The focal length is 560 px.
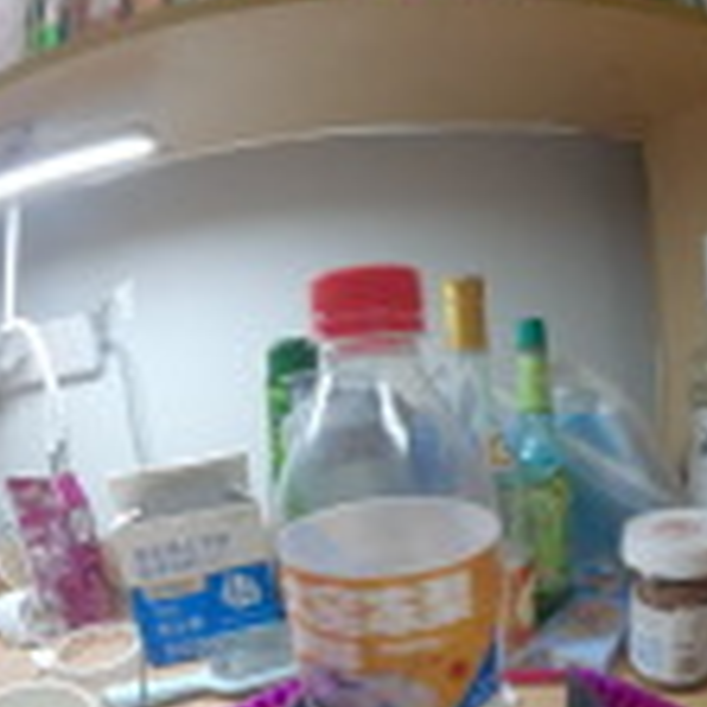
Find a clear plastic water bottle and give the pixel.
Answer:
[398,646]

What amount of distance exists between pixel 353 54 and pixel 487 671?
400mm

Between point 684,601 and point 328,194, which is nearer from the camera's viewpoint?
point 684,601

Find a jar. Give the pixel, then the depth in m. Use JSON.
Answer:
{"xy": [684, 589], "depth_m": 0.274}

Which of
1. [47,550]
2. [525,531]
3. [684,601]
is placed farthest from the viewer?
[47,550]

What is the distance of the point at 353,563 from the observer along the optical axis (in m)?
0.10

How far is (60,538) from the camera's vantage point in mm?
468

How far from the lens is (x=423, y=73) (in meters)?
0.41

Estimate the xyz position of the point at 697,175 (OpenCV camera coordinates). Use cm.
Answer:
(32.3, -19.4, 45.2)

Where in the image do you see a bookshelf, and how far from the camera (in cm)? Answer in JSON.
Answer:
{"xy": [366, 41], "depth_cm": 35.4}

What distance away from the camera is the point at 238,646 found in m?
0.41

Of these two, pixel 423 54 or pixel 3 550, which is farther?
pixel 3 550

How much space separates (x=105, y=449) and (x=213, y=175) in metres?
0.37

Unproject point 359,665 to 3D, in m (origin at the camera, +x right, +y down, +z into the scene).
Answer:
(0.000, 0.065, 0.104)

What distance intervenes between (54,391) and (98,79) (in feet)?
0.81

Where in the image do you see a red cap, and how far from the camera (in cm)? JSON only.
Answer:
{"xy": [366, 308], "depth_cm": 12.0}

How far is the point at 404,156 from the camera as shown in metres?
0.66

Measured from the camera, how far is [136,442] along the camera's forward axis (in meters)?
0.67

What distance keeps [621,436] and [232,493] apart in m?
0.32

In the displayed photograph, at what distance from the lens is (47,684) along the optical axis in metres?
0.22

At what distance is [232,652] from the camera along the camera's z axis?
40.0 centimetres
